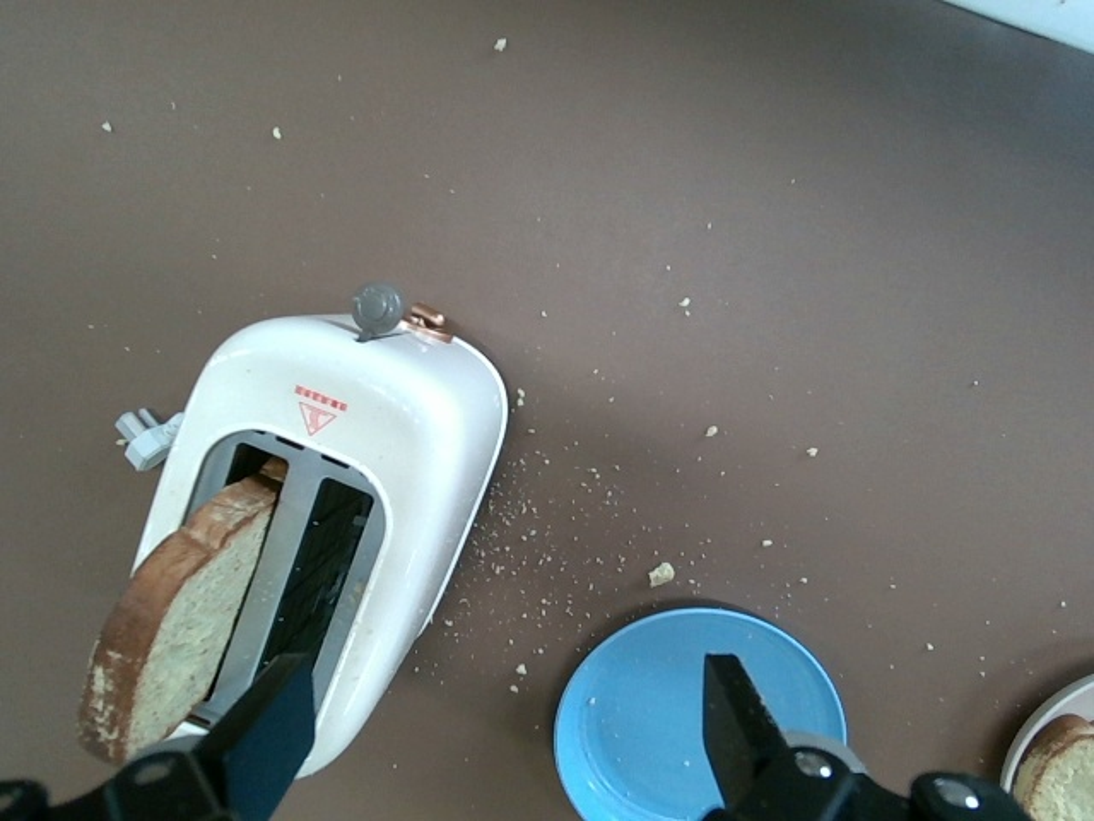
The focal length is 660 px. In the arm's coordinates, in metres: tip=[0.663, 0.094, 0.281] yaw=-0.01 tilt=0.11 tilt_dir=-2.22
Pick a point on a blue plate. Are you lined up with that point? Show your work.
Blue plate: at (628, 722)
Spot straight below the gripper: (565, 436)
Offset right in the image ≈ 0.043 m
Offset up in the image ≈ -0.208 m
Image right, in the arm's axes = (cos(yaw), sin(yaw)) = (cos(-0.01), sin(-0.01)) = (1.000, -0.010)
Image up, in the arm's axes = (-sin(yaw), cos(yaw)) = (0.010, 1.000)
Move = offset right × image right + offset up × image up = 0.043 × (1.000, -0.010) + (-0.208) × (0.010, 1.000) = (0.041, -0.208) m
Goal = tip + move = (0.663, 0.094) + (0.041, -0.208) = (0.704, -0.114) m
Distance to move = √(0.041² + (-0.208)²) = 0.212 m
Lined up (within 0.02 m)? 0.212 ≥ 0.02, so no
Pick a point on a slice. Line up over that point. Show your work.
Slice: at (164, 637)
Spot straight below the gripper: (565, 436)
Offset right in the image ≈ -0.139 m
Offset up in the image ≈ -0.030 m
Image right, in the arm's axes = (cos(yaw), sin(yaw)) = (cos(-0.01), sin(-0.01)) = (1.000, -0.010)
Image up, in the arm's axes = (-sin(yaw), cos(yaw)) = (0.010, 1.000)
Move = offset right × image right + offset up × image up = -0.139 × (1.000, -0.010) + (-0.030) × (0.010, 1.000) = (-0.139, -0.029) m
Goal = tip + move = (0.663, 0.094) + (-0.139, -0.029) = (0.524, 0.065) m
Distance to move = √((-0.139)² + (-0.029)²) = 0.142 m
Already lined up (within 0.02 m)? 0.142 ≥ 0.02, so no
